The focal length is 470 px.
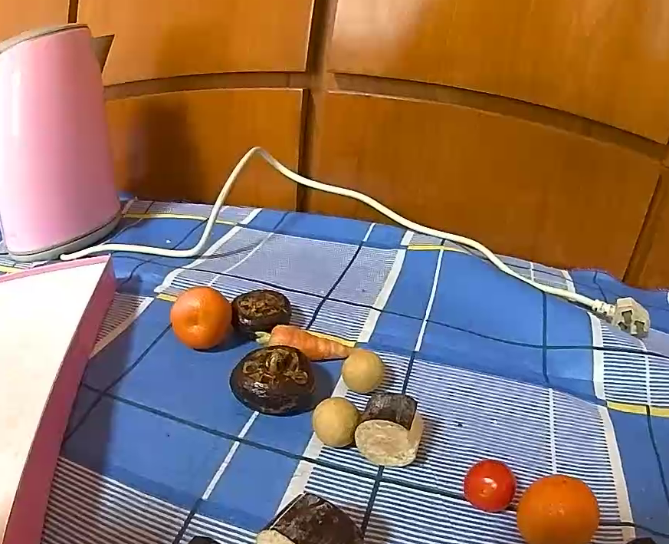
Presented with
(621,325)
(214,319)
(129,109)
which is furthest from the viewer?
(129,109)

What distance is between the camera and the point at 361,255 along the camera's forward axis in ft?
1.467

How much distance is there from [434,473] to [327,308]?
0.167m

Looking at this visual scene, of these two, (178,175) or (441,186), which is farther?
(178,175)

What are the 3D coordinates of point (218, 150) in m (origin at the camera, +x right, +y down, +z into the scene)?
(-0.144, -0.154, 0.559)

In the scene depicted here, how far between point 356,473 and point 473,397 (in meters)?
0.100

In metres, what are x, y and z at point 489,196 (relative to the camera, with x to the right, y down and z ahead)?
(0.161, -0.087, 0.487)

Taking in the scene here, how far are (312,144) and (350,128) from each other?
1.95 inches

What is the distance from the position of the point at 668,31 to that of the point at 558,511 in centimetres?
47.1

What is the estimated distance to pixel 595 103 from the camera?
411mm

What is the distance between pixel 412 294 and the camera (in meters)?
0.389

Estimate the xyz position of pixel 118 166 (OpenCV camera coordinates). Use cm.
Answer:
(-30.2, -16.2, 60.4)

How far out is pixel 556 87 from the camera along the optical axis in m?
0.419

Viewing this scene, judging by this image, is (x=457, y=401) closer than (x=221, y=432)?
No

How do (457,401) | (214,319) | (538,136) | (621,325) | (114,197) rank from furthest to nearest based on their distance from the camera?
(114,197) > (538,136) > (621,325) > (214,319) > (457,401)

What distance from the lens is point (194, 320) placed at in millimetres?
295

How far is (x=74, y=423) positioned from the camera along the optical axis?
0.777ft

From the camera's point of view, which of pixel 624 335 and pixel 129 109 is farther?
pixel 129 109

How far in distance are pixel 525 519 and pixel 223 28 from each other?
560 millimetres

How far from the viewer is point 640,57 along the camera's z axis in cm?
37.3

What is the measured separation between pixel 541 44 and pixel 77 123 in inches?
18.02

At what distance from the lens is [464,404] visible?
0.272m

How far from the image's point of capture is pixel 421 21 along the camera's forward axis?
43.5 centimetres
